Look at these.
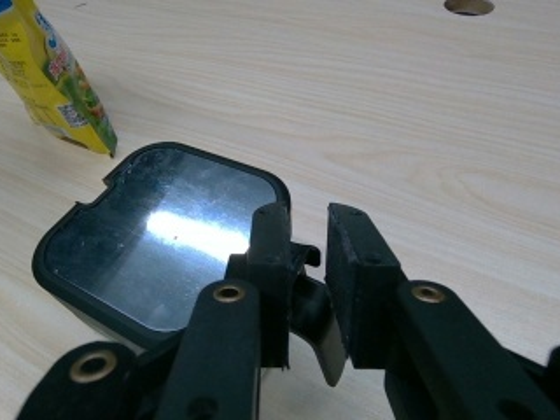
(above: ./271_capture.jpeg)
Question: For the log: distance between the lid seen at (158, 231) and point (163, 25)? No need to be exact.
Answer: Approximately 37 cm.

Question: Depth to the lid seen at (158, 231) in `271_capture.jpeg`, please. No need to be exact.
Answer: 12 cm.

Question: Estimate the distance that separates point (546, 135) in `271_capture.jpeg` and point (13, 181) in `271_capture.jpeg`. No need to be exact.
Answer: Estimated: 39 cm.

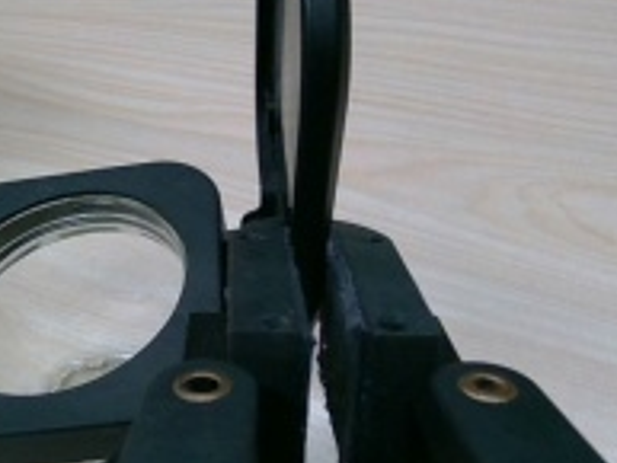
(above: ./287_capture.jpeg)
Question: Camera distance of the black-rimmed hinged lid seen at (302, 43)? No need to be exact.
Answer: Looks like 8 cm.

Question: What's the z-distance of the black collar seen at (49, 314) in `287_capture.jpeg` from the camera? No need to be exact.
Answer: 25 cm or so.

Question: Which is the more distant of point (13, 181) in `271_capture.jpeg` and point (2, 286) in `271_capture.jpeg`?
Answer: Probably point (13, 181) in `271_capture.jpeg`.

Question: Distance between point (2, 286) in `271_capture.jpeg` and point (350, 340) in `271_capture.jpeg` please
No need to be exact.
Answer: That's roughly 23 cm.

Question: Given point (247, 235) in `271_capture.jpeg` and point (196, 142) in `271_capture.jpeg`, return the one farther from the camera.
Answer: Point (196, 142) in `271_capture.jpeg` is further away.

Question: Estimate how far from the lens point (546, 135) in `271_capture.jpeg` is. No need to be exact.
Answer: The camera is 27 cm from point (546, 135) in `271_capture.jpeg`.

